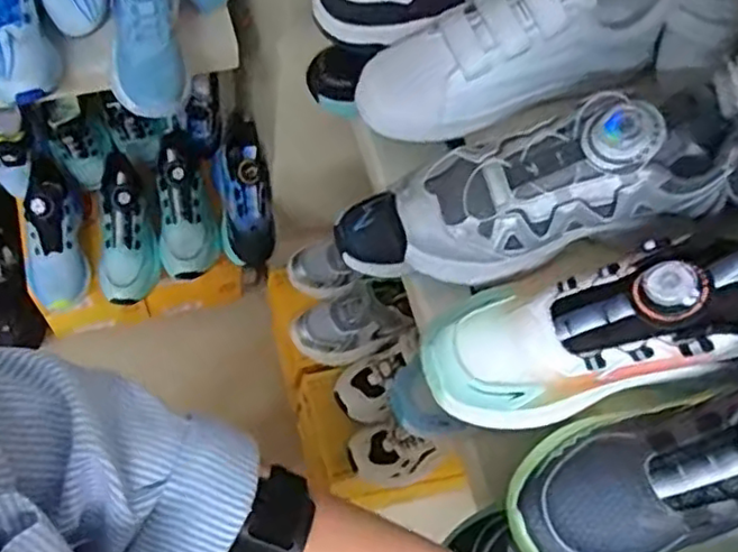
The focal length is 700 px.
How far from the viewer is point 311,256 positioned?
1.199 meters

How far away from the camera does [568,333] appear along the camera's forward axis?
1.456 feet

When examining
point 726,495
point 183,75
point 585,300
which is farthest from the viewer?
point 183,75

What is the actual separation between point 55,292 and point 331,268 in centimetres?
47.1

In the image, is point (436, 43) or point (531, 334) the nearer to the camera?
point (531, 334)

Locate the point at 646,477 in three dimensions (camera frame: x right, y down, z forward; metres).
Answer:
(0.159, 0.119, 0.421)

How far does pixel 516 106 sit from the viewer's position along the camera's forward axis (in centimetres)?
59.0

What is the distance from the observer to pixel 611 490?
1.391ft

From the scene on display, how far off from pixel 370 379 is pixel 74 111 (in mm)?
624

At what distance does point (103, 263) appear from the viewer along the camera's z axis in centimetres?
112.7

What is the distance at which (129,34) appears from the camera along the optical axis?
2.842 feet

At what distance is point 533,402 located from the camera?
46.1 centimetres

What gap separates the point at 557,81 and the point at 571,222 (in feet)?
0.488

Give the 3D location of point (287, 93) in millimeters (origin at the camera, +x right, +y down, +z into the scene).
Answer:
(-137, -288, 1155)

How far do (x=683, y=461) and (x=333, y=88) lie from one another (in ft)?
2.061

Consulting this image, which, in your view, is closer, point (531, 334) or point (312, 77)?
point (531, 334)

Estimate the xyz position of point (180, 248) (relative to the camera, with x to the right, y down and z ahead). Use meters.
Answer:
(-0.321, -0.045, 1.159)

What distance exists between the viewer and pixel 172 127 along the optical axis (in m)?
1.187

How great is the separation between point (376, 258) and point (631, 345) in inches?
15.45

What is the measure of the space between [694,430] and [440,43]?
325 mm

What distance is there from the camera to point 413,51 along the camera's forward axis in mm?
566

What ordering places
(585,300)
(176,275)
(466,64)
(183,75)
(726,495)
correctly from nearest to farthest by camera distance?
(726,495)
(585,300)
(466,64)
(183,75)
(176,275)
